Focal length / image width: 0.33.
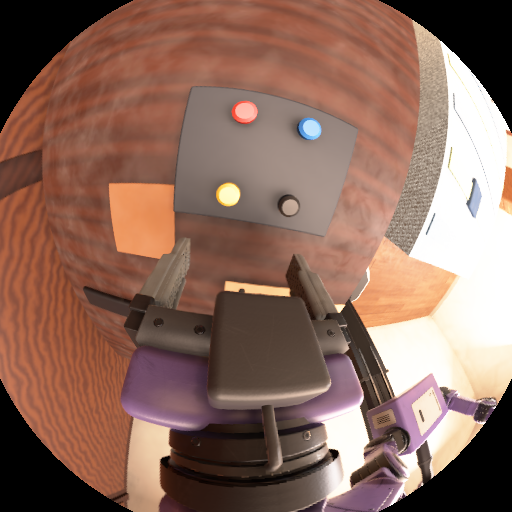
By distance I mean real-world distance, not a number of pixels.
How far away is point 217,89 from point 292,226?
167 millimetres

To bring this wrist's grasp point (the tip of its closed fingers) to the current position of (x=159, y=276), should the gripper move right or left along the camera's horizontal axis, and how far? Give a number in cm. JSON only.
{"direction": "left", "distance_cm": 4.5}

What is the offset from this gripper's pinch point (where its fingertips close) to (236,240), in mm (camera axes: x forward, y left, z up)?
(45, 9, 21)

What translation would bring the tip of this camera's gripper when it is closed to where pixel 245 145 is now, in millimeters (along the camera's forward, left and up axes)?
(-20, -4, 107)

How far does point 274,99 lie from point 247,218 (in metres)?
0.13

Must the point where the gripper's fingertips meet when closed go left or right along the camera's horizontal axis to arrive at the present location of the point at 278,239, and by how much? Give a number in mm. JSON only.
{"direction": "right", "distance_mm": 41}

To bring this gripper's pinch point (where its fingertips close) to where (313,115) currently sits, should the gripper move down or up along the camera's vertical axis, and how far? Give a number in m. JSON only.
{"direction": "up", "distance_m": 0.140}

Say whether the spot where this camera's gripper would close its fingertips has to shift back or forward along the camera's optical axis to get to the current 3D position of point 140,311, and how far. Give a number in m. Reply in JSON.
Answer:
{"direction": "back", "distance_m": 0.088}

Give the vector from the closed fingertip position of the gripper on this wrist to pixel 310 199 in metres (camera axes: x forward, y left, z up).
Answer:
(0.012, -0.072, 0.063)

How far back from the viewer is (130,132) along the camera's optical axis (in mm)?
119

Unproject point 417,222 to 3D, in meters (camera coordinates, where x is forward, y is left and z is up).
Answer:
(0.499, -0.704, 0.146)

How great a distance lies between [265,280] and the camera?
0.779ft

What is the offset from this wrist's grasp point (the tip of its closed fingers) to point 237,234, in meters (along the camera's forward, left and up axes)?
(0.041, 0.008, 0.028)

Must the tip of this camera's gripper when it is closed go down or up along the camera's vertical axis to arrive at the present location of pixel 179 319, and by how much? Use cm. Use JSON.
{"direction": "down", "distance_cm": 2.4}

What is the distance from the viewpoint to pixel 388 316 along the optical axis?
175.1 cm

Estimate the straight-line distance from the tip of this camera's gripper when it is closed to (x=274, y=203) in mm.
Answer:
67

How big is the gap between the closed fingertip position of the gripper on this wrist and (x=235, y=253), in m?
0.06

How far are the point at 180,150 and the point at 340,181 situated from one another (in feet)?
0.56

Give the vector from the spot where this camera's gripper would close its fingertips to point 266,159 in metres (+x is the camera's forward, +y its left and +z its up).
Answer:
(-0.011, -0.024, 0.095)

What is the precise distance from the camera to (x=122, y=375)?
478mm
